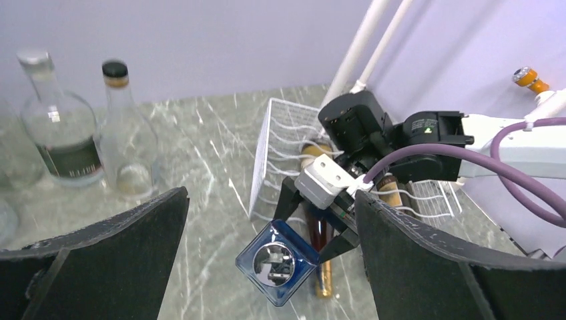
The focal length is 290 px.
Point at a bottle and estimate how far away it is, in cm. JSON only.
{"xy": [57, 113], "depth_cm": 41.5}
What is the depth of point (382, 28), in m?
0.915
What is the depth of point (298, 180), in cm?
29.3
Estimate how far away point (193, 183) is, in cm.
58.1
